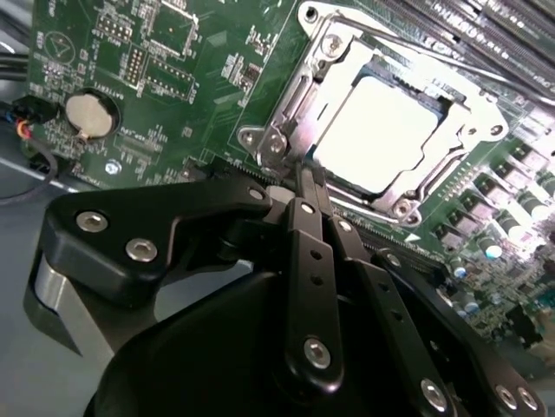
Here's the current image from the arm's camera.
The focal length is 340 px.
How far away from the viewer does the coin battery seen at (x=91, y=115) sit? I need it in inches. Leave out the unit. 5.9
How far away from the viewer does the spot at (x=406, y=188) sit? I need it in inches. Leave out the unit. 6.3
How far away from the viewer does the spot at (x=153, y=254) sit? I need it in inches. Leave out the unit. 2.8
How far away from the viewer does the cpu cover seen at (x=290, y=99) sit? I need it in inches. Leave out the unit. 5.6
How far away from the viewer does the spot at (x=320, y=218) sit? I need it in inches. Leave out the unit. 4.6
How far away from the viewer does the thin metal lever seen at (x=421, y=49) sit? I need it in inches. Leave out the unit. 5.1
Does the spot at (x=147, y=349) sit beyond the 1.4 inches mark from the camera? Write 1 for yes and 0 for no. 1
